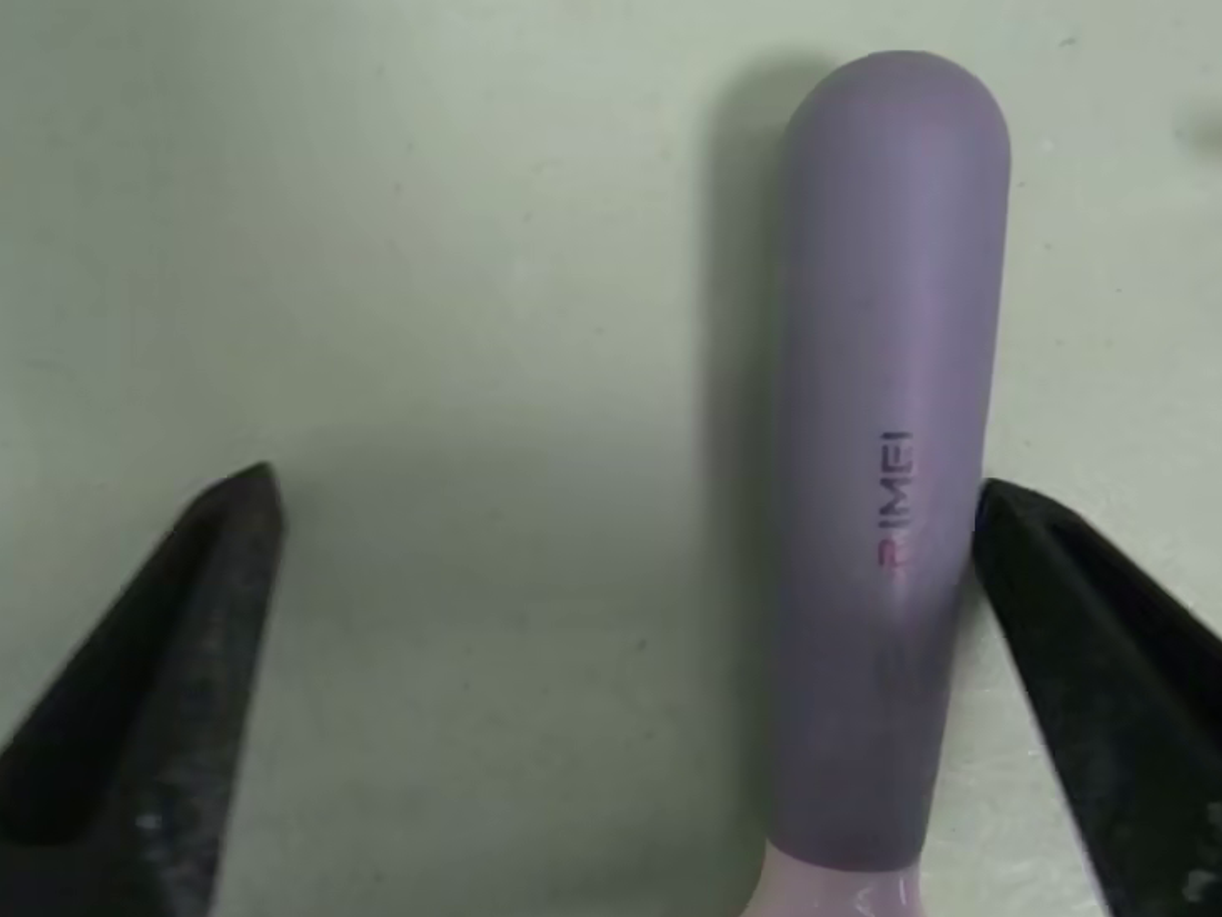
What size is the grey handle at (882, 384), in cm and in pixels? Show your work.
Physical span ≈ 8.5 cm
Endpoints: (852, 870), (903, 54)
Apparent span = √((903 - 852)² + (870 - 54)²) = 818 px
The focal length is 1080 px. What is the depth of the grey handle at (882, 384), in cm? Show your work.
Distance = focal length · physical span / apparent span = 1080 · 8.5 / 818 = 11.2 cm
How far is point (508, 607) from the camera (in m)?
0.130
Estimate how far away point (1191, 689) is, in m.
0.091
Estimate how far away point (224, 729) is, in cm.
9.9
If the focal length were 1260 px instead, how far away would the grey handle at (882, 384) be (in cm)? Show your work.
Distance = focal length · physical span / apparent span = 1260 · 8.5 / 818 = 13.1 cm
